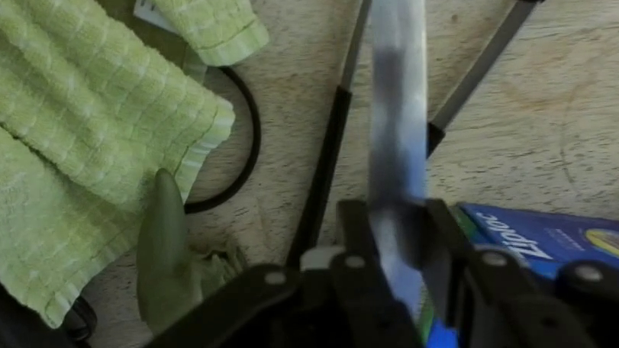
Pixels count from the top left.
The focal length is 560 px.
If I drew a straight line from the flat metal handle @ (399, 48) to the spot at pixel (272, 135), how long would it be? 0.146 m
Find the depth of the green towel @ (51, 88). 0.232 m
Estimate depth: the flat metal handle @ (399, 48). 0.159 m
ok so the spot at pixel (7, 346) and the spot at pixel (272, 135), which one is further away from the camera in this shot The spot at pixel (272, 135)
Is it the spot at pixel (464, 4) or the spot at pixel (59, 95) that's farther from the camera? The spot at pixel (464, 4)
